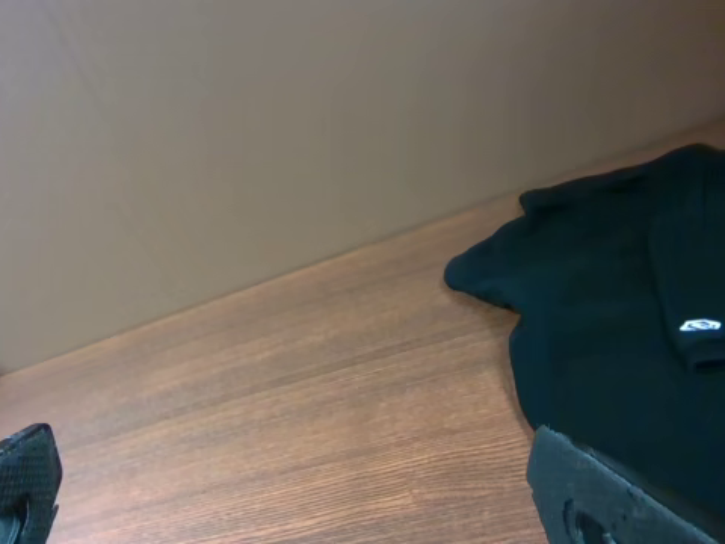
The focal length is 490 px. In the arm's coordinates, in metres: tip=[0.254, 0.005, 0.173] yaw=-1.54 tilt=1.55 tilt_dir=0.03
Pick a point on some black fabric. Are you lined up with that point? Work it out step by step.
Black fabric: at (694, 425)
Going straight down, the gripper lands: below the picture
Error right in the picture ~ 0.150 m
Error up in the picture ~ 0.129 m
Picture right, in the arm's axes = (cos(yaw), sin(yaw)) = (cos(-1.54), sin(-1.54)) = (0.031, -1.000)
Picture up, in the arm's axes = (-sin(yaw), cos(yaw)) = (1.000, 0.031)
Move = error right * picture right + error up * picture up = 0.150 * (0.031, -1.000) + 0.129 * (1.000, 0.031) = (0.134, -0.146) m
New position = tip + move = (0.254, 0.005) + (0.134, -0.146) = (0.388, -0.141) m
Length of the move = sqrt(0.134**2 + (-0.146)**2) = 0.198 m
Lined up (within 0.02 m)? 0.198 >= 0.02, so no
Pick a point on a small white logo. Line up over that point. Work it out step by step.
Small white logo: at (694, 325)
Going straight down, the gripper lands: below the picture
Error right in the picture ~ 0.195 m
Error up in the picture ~ 0.194 m
Picture right, in the arm's axes = (cos(yaw), sin(yaw)) = (cos(-1.54), sin(-1.54)) = (0.031, -1.000)
Picture up, in the arm's axes = (-sin(yaw), cos(yaw)) = (1.000, 0.031)
Move = error right * picture right + error up * picture up = 0.195 * (0.031, -1.000) + 0.194 * (1.000, 0.031) = (0.200, -0.189) m
New position = tip + move = (0.254, 0.005) + (0.200, -0.189) = (0.454, -0.184) m
Length of the move = sqrt(0.200**2 + (-0.189)**2) = 0.275 m
Lined up before the move (within 0.02 m)? 0.275 >= 0.02, so no
